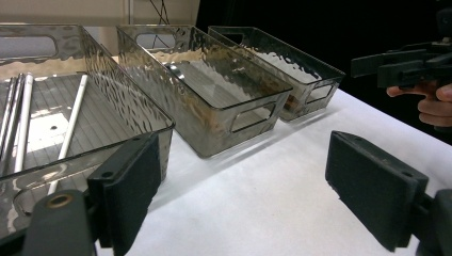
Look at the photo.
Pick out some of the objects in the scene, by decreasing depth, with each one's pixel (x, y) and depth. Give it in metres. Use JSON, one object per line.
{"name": "transparent gray plastic bin", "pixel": [218, 99], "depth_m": 0.407}
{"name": "transparent gray plastic bin", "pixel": [313, 81], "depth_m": 0.372}
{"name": "transparent gray plastic bin", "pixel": [114, 110], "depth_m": 0.317}
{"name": "white stick", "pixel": [73, 120], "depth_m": 0.275}
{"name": "white stick", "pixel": [23, 129], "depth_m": 0.247}

